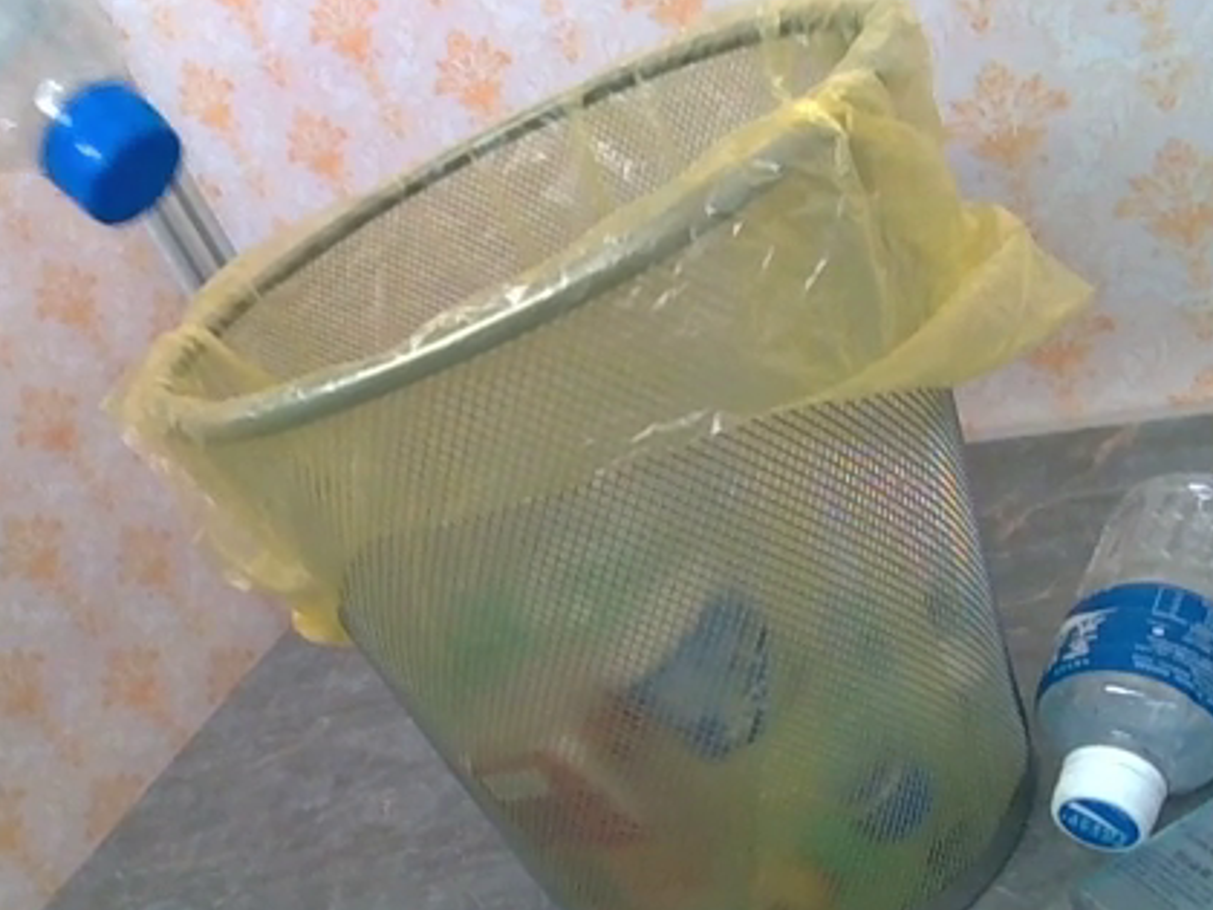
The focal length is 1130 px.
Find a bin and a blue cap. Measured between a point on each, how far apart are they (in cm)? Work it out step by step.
Bin: pixel (579, 429), depth ≈ 27.7 cm
Blue cap: pixel (111, 148), depth ≈ 25.2 cm
Offset across the image ≈ 12.3 cm
Depth offset = 27.7 - 25.2 = 2.5 cm
Total distance = √(offset across the image² + depth offset²) = √(12.3² + 2.5²) = 12.6 cm
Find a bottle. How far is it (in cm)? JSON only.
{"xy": [1145, 691], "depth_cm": 37.5}
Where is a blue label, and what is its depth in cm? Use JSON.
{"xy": [1162, 634], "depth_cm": 38.4}
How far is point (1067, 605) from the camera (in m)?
0.503
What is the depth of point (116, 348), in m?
0.851
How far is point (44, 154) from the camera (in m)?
0.259
